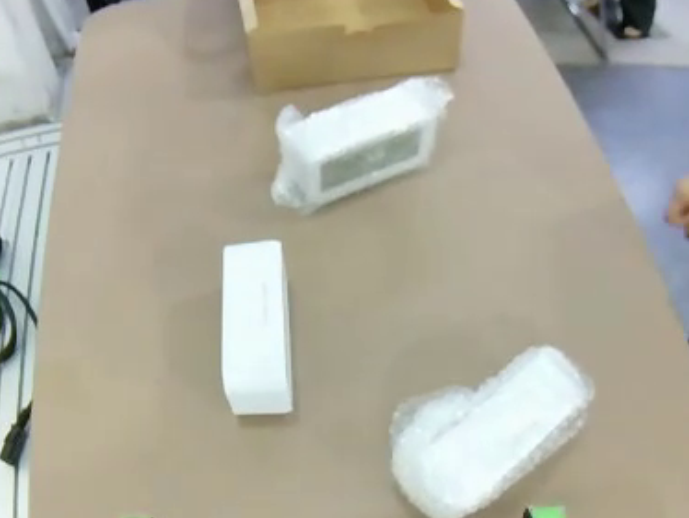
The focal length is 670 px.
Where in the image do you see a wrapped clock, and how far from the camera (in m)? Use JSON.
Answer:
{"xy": [494, 430], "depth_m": 0.437}

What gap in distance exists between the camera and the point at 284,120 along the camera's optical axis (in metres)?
0.618

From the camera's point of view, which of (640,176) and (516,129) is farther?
(640,176)

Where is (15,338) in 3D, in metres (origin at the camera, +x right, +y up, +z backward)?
(-0.384, -0.085, -0.720)

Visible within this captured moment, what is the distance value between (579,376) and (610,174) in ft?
1.007

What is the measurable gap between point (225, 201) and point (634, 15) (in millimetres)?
2238

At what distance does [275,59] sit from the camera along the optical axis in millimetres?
731

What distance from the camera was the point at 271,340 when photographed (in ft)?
1.626

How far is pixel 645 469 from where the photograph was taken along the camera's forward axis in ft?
1.641

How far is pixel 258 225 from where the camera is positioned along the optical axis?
649mm

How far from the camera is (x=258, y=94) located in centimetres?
76.1

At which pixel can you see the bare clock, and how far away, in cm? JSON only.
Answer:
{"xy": [258, 325], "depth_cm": 50.2}

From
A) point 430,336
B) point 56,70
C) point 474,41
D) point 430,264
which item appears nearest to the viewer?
point 430,336

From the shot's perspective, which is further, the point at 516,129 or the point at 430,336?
the point at 516,129

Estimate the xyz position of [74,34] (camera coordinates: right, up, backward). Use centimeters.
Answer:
(-97.4, 84.6, -225.1)

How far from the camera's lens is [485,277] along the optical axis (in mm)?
611

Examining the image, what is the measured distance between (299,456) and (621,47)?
2340 mm

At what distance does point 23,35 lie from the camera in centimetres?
181.4

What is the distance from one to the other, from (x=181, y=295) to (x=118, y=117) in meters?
0.274
